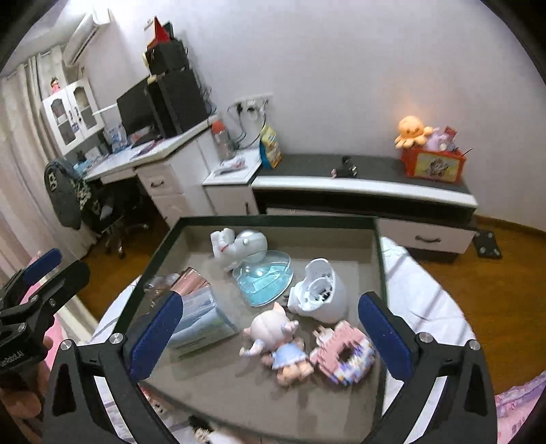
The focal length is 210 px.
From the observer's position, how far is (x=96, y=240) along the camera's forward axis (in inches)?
73.10

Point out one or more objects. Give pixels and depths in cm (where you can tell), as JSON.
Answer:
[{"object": "blue dress", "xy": [289, 356], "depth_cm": 16.3}, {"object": "white fan-like gadget", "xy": [322, 295], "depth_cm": 19.0}, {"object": "white-silver robot toy", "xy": [239, 244], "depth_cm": 25.9}, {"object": "pink block ring", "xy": [346, 354]}, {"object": "blue clear dish", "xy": [264, 278]}, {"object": "grey box", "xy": [377, 270], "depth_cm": 20.0}]

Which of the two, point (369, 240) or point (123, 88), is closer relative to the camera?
point (369, 240)

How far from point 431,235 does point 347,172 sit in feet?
1.806

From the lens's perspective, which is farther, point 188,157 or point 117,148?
point 117,148

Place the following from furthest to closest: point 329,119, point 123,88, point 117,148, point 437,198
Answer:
point 117,148 > point 123,88 > point 329,119 > point 437,198

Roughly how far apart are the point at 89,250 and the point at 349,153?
2716 mm

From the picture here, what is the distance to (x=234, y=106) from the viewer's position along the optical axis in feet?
3.645

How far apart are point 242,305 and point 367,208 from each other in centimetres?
86.4

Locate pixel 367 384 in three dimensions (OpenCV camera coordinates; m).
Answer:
(0.091, 0.140, 0.143)

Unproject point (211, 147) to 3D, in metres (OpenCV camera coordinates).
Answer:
(-0.350, -0.528, 1.173)

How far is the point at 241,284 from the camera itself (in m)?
0.252

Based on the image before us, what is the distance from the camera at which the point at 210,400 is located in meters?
0.164

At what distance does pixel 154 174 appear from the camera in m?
0.976

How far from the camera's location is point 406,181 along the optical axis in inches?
32.91

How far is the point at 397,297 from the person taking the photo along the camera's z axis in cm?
20.3

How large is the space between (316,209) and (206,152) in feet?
2.353

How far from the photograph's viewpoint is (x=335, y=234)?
25.5 cm
